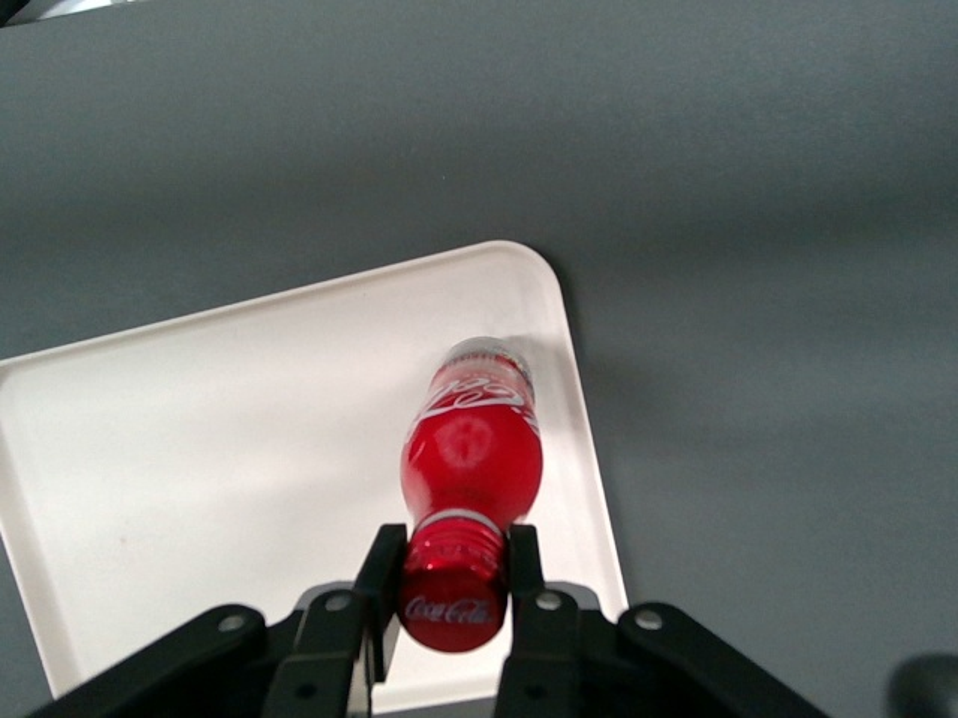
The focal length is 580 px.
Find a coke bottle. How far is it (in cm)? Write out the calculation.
Position in the image: (470, 449)
Endpoints: (404, 501), (533, 502)
Size in pixels = sqrt((533 - 404)**2 + (502 - 501)**2) = 129 px
Physical size ~ 4.0 cm
Distance from the camera = focal length * physical size / size in pixels = 580 * 4.0 / 129 = 18.0 cm
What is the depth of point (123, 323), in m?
0.349
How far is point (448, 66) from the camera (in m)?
0.315
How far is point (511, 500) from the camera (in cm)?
17.0
